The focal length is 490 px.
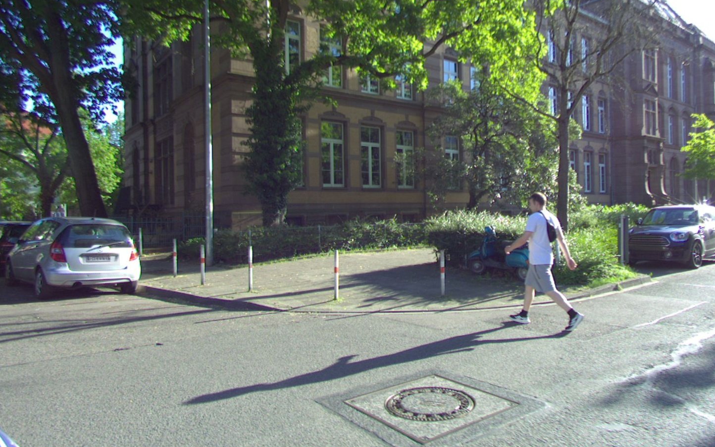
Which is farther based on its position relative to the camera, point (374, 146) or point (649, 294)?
point (374, 146)

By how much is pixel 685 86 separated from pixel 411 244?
145 ft

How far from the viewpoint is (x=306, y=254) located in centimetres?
1438

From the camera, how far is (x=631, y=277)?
30.6 feet

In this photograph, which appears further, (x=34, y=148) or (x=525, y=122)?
(x=34, y=148)

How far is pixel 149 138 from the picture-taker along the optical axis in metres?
29.9

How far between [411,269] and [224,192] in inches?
445

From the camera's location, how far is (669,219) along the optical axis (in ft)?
40.2

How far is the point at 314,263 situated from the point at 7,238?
6.69m

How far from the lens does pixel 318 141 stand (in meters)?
22.2

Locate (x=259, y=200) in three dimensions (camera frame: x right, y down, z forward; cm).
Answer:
(-398, -91, 2052)

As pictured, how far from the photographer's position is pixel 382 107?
24.3 meters

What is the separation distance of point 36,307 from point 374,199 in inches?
655

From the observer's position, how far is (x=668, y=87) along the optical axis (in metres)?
44.0

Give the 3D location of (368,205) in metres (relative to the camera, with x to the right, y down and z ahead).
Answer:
(0.52, -0.84, 23.77)

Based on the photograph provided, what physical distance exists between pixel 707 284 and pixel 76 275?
467 inches

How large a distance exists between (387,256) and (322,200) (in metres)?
9.10

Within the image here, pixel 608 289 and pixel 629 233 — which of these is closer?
pixel 608 289

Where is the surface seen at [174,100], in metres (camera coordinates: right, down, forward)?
(-8.75, -5.73, 24.21)

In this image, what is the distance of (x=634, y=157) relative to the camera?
37.1 m

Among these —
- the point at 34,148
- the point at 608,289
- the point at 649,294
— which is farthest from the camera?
the point at 34,148

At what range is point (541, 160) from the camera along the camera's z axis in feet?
74.2

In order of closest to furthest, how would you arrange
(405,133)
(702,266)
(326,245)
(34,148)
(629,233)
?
1. (629,233)
2. (702,266)
3. (326,245)
4. (405,133)
5. (34,148)
